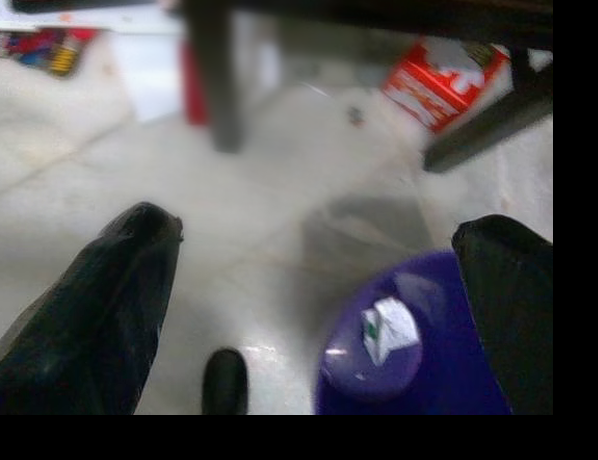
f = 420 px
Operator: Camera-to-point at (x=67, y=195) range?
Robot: In this image, the depth of the point at (x=67, y=195) is roughly 639 mm.
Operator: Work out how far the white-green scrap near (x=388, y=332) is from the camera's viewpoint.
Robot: From the lens, the white-green scrap near (x=388, y=332) is about 608 mm away.
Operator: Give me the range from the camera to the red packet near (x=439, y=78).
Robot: Relative to the camera, the red packet near (x=439, y=78) sits at a depth of 596 mm.
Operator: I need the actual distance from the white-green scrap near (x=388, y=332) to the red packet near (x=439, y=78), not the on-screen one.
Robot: The distance from the white-green scrap near (x=388, y=332) to the red packet near (x=439, y=78) is 376 mm.
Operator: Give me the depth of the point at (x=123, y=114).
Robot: The estimated depth of the point at (x=123, y=114) from the camera is 655 mm.
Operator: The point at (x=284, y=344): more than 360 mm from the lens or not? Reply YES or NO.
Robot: YES
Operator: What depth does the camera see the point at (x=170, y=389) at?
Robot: Along the camera's viewing axis, the point at (x=170, y=389) is 615 mm out.
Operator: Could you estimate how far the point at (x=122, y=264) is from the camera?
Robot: The camera is separated from the point at (x=122, y=264) by 71 mm.
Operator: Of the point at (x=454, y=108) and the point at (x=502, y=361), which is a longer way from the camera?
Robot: As for the point at (x=454, y=108) and the point at (x=502, y=361), the farther away is the point at (x=454, y=108).
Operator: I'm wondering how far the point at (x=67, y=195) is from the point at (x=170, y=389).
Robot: Measured point to point, the point at (x=170, y=389) and the point at (x=67, y=195) are 330 mm apart.
